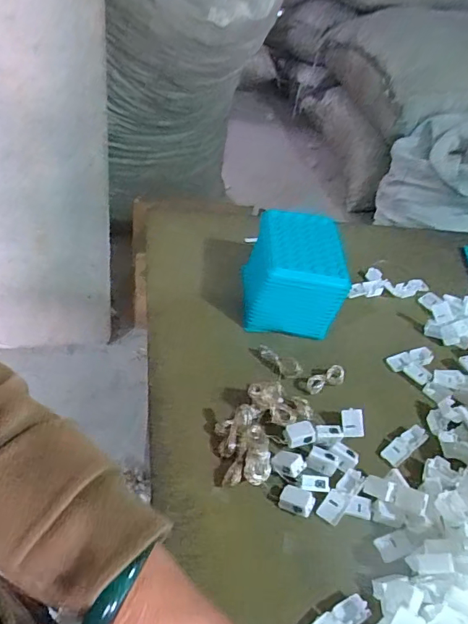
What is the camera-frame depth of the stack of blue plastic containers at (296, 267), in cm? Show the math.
Opposite edges: (298, 212), (298, 337)
True span parallel to the image plane ≈ 14.6 cm
Span in the image = 337 - 212 = 125 px
Focal length ≈ 470 px
Depth = focal length × true span / span in the image = 470 × 14.6 / 125 = 54.9 cm
